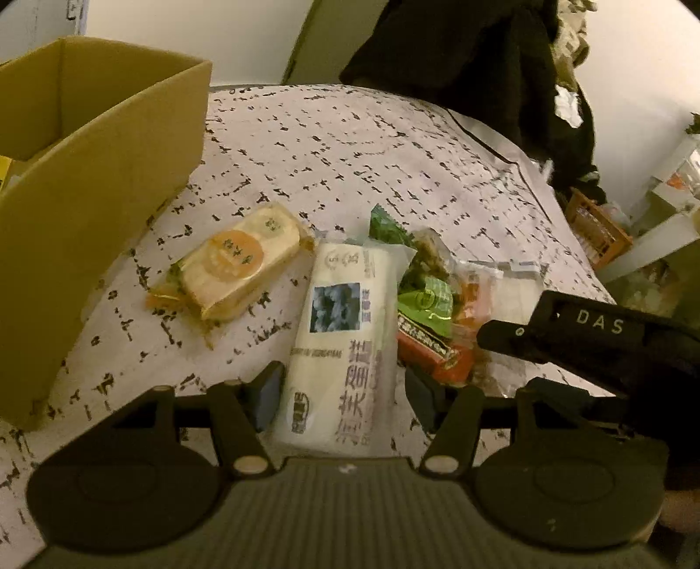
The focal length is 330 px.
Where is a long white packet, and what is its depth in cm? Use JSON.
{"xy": [341, 376], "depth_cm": 13.5}
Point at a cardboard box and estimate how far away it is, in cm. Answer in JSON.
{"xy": [103, 121], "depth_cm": 8.0}
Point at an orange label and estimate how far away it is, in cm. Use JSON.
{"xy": [234, 254], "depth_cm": 15.6}
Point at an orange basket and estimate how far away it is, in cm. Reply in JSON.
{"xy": [603, 241], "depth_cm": 38.1}
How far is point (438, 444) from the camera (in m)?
0.067
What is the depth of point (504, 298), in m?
0.214
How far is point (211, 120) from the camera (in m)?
0.244
